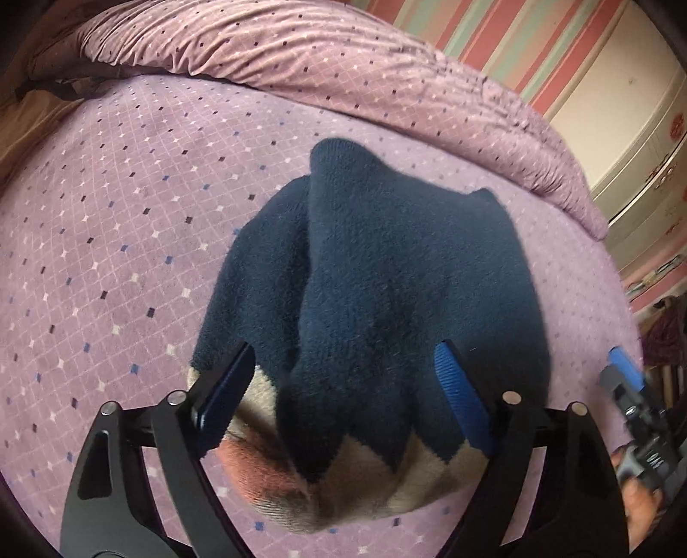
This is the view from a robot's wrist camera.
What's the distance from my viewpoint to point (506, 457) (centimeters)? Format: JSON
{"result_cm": 4.4}
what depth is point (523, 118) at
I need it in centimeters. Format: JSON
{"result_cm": 53.9}
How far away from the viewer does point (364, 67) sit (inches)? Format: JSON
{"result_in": 13.8}
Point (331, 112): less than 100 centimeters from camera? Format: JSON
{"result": true}
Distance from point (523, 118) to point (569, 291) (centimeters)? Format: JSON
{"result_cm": 51.4}
